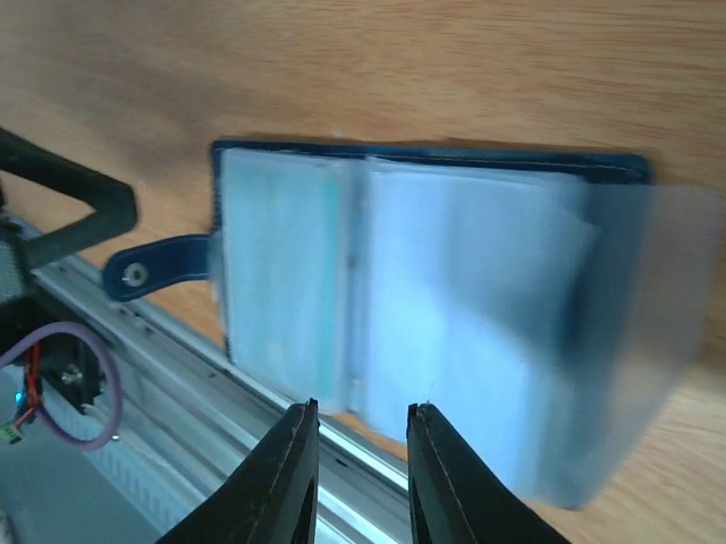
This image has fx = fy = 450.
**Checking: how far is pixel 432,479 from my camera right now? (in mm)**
70 millimeters

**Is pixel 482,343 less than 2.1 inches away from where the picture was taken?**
no

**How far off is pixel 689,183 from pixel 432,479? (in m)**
0.090 meters

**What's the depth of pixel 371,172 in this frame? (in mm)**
137 millimeters

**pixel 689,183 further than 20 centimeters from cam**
no

